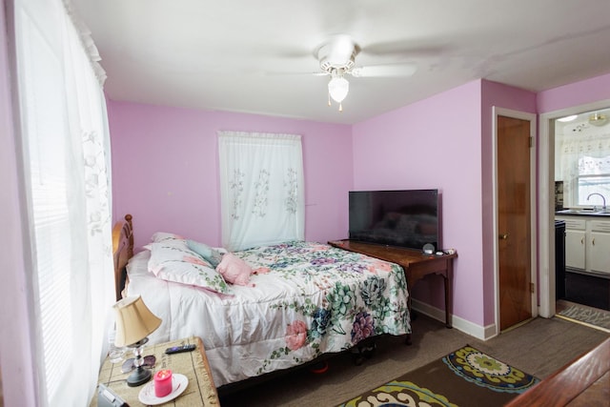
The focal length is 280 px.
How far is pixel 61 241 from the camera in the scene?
100 cm

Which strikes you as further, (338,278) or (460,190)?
(460,190)

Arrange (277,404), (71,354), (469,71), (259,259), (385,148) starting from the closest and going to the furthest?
(71,354)
(277,404)
(469,71)
(259,259)
(385,148)

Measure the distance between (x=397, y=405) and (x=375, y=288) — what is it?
773mm

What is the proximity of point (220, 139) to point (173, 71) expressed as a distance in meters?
1.10

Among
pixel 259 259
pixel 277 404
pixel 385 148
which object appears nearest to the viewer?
pixel 277 404

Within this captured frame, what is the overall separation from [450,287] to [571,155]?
4.06m

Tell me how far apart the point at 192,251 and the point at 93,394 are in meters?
1.19

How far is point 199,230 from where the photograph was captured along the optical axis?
3162 millimetres

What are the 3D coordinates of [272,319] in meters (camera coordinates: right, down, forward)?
(-0.22, 0.77, 1.86)

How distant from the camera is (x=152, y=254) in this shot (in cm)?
196

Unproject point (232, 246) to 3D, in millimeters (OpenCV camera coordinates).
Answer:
(-867, 510, 3324)

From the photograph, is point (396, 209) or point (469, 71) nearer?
point (469, 71)

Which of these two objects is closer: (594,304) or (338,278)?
(338,278)

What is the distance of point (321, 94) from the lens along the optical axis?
2.78 meters

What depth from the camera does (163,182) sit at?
9.75ft

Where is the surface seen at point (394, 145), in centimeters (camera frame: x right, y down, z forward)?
(109, -71, 344)

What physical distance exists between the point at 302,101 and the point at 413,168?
145cm

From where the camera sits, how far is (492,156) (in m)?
2.57

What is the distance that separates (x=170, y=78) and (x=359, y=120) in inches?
97.6

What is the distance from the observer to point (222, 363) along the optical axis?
1720 millimetres

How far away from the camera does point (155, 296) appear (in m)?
1.64

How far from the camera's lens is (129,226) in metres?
2.62
